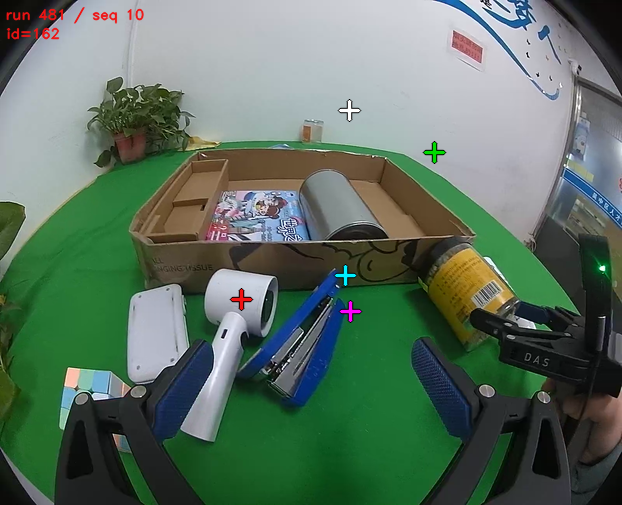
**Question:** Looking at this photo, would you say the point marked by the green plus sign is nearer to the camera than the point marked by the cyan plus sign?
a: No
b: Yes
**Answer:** a

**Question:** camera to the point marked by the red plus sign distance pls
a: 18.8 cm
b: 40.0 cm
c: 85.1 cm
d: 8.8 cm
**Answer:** a

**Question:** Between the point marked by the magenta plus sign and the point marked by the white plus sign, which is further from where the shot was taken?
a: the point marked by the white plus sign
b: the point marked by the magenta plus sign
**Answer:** a

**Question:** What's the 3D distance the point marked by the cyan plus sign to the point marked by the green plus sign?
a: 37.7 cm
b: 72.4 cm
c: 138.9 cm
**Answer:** c

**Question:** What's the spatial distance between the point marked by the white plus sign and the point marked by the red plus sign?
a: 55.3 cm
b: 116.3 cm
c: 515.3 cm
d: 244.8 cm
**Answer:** b

